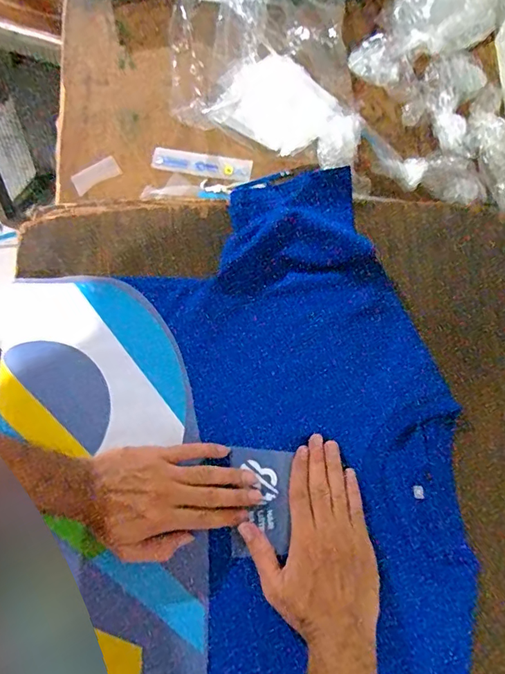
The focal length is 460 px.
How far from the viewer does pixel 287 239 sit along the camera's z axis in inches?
20.70

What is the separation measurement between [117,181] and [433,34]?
0.440 m

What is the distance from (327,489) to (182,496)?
5.67 inches

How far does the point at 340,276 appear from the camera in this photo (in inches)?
20.68

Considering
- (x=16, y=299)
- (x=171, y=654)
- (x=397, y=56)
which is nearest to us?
(x=171, y=654)

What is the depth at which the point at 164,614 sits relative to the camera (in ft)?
1.475

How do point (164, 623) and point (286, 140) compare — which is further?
point (286, 140)

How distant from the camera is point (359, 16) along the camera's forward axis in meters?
0.633

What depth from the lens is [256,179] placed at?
60.3cm

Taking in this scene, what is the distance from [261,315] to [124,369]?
0.531 ft

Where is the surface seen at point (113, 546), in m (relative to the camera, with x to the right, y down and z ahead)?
(-0.129, 0.194, 0.430)

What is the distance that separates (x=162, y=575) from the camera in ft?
1.478

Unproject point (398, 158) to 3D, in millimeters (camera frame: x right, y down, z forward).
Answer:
(188, -230, 596)

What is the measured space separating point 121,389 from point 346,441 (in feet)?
0.817

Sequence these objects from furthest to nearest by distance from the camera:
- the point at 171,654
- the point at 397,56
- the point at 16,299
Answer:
the point at 16,299 > the point at 397,56 > the point at 171,654

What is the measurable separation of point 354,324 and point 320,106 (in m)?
0.303

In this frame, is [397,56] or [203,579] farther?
[397,56]

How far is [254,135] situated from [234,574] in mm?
521

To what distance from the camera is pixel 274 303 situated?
0.529 metres

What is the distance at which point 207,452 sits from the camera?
47.5 cm

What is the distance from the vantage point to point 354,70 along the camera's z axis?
23.88 inches

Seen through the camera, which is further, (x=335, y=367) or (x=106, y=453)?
(x=335, y=367)

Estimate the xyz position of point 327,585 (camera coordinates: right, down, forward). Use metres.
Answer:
(0.068, 0.224, 0.418)
